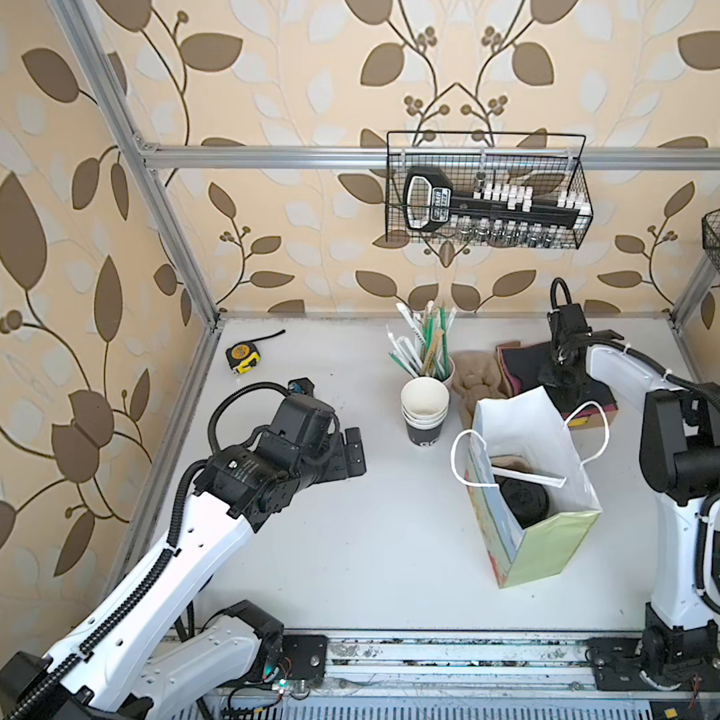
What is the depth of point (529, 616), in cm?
82.1
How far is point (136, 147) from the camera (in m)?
0.910
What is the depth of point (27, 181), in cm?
69.0
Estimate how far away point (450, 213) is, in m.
0.873
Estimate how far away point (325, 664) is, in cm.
75.0
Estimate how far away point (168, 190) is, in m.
1.010
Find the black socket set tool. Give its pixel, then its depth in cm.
(430, 203), 85.8 cm
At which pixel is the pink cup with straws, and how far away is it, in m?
(429, 355), 0.934 m
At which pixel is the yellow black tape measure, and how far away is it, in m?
(241, 357), 1.110 m
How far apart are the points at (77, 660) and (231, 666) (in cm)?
25.1
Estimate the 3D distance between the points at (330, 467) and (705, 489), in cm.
48.0
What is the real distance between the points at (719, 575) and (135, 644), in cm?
86.8
